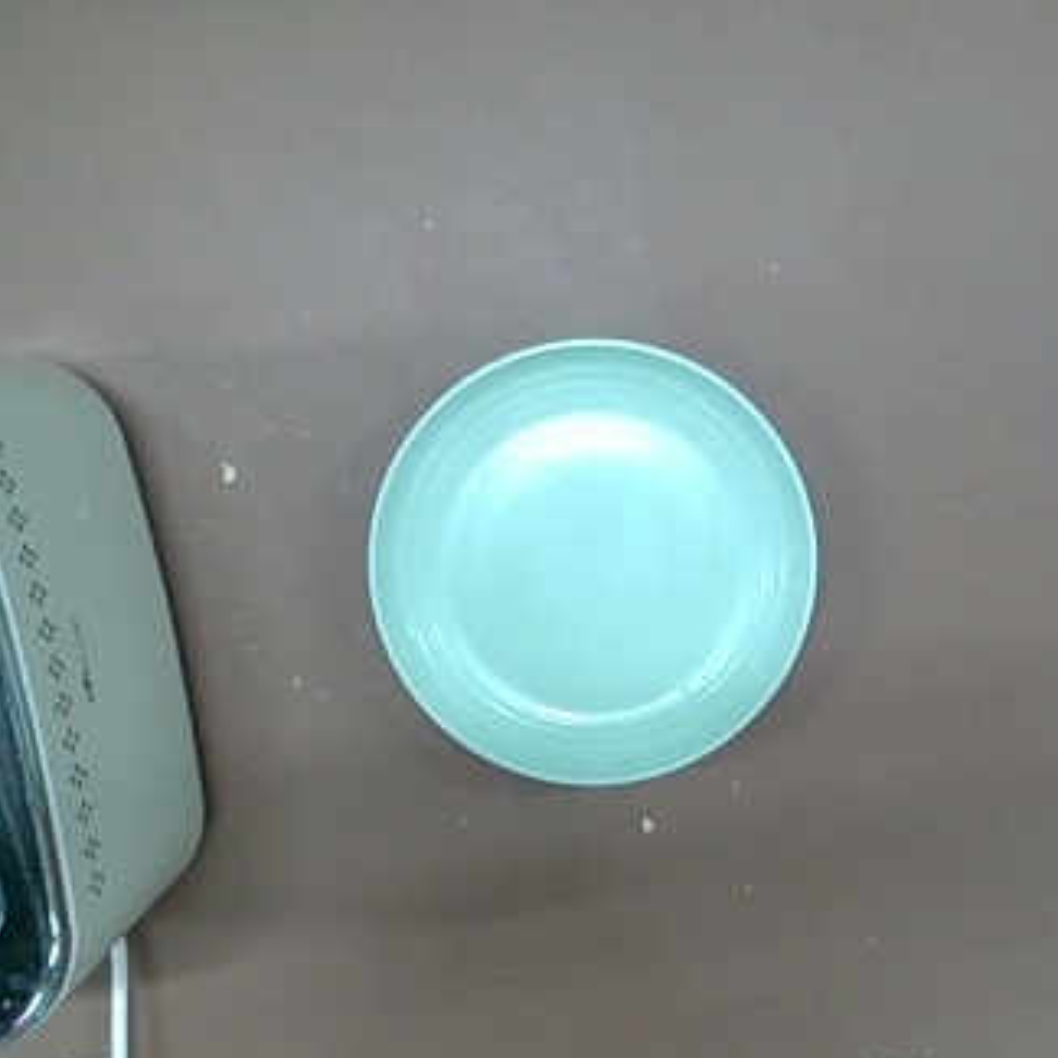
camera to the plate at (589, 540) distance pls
About 22.8 inches from the camera.
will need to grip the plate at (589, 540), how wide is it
I'd put it at 7.8 inches.
